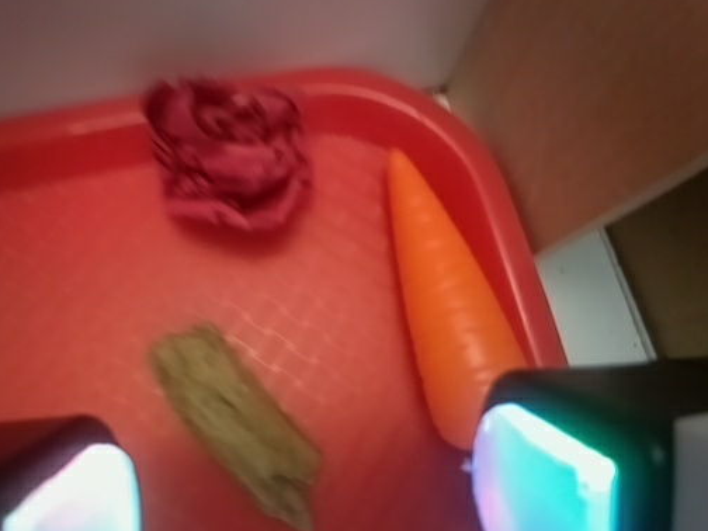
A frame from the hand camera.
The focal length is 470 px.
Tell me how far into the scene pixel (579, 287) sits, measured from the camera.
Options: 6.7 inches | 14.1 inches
6.7 inches
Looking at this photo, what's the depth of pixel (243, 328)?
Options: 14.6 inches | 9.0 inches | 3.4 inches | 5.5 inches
5.5 inches
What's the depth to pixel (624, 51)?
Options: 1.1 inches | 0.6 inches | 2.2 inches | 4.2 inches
4.2 inches
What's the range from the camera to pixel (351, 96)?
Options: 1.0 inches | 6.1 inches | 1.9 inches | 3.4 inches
6.1 inches
